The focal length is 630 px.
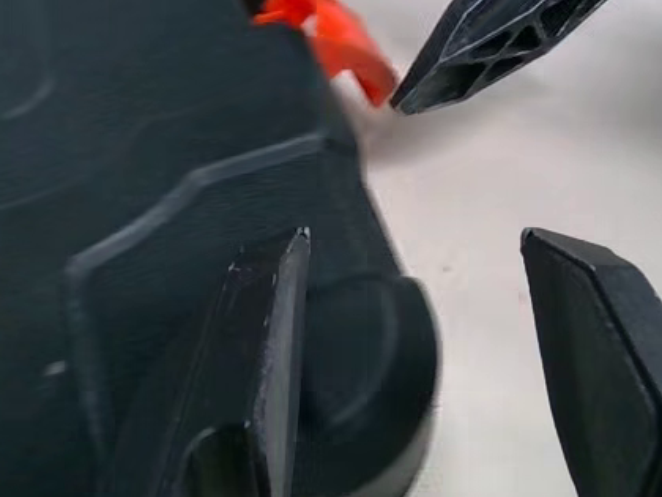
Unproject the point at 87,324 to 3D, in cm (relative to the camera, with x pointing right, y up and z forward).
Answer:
(-3.7, -1.2, 9.8)

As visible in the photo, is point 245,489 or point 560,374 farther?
point 560,374

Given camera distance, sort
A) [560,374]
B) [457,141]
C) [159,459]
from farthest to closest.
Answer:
[457,141] → [560,374] → [159,459]

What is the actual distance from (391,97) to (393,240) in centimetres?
3.6

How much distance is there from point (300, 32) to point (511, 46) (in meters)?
0.052

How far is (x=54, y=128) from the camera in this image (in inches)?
4.55

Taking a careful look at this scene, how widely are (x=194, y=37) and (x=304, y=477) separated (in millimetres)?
88

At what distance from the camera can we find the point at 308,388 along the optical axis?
91 millimetres

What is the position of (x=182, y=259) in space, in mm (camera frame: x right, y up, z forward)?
(-25, -2, 108)

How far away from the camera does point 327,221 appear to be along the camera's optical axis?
11.5 centimetres

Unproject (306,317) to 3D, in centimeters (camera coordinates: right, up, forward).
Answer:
(-0.4, -1.1, 9.9)

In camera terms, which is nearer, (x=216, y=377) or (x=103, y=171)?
(x=216, y=377)

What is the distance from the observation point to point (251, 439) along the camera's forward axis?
62 mm

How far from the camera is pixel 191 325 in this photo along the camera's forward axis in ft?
0.249

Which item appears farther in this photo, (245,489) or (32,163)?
(32,163)

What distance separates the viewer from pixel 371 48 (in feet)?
0.513

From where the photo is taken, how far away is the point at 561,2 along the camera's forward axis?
146 mm

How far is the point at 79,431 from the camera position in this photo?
0.088 m

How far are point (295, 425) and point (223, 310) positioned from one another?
0.81 inches

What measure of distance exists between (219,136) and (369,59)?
0.052 metres

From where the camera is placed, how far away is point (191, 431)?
0.062 meters

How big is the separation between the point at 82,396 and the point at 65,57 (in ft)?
0.226

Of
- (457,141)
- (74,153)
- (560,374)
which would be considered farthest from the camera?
(457,141)
